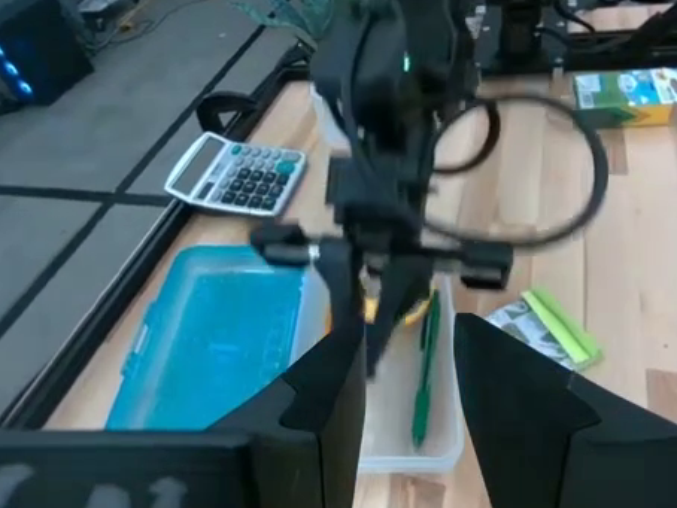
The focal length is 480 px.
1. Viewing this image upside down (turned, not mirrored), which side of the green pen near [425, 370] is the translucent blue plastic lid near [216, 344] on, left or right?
Right.
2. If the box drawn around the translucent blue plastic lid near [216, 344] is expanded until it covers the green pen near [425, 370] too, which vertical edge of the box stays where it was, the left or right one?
Left.
